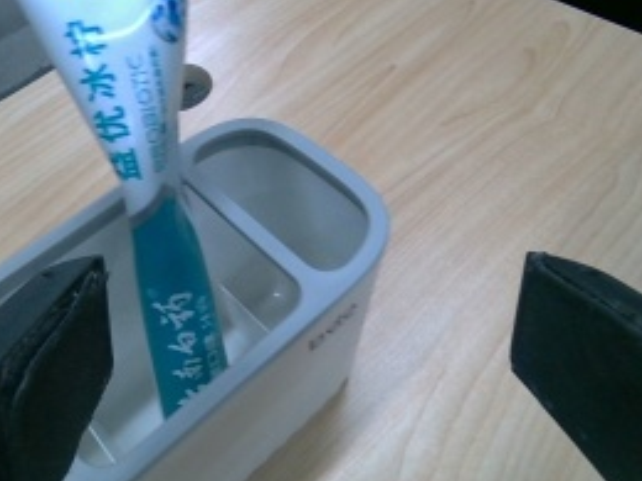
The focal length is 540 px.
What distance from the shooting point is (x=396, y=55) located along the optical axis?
1.254 feet

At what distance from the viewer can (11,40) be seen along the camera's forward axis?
52.62 inches

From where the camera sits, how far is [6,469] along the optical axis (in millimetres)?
61

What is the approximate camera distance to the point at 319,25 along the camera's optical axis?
0.401m

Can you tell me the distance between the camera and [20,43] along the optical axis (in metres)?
1.333

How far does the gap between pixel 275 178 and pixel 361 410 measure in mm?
116

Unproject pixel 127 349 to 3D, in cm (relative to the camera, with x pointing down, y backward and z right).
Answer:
(4.6, -21.6, -8.1)

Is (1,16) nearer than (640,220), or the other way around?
(640,220)

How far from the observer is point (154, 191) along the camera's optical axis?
135 millimetres

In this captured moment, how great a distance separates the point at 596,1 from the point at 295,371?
1.194m

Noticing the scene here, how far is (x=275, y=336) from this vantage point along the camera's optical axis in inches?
5.48

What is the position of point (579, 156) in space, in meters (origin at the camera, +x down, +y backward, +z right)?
(-0.049, -0.332, 0.149)

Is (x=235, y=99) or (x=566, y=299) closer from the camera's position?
(x=566, y=299)

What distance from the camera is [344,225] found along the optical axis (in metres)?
0.179

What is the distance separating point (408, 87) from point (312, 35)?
0.278ft

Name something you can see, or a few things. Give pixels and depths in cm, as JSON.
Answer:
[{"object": "white holder", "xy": [327, 329], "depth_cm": 15.7}, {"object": "toothpaste tube", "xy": [149, 193], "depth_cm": 13.4}]

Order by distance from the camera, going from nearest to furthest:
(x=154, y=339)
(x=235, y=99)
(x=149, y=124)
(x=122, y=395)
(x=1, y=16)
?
(x=149, y=124) → (x=154, y=339) → (x=122, y=395) → (x=235, y=99) → (x=1, y=16)

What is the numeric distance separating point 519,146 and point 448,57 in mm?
89
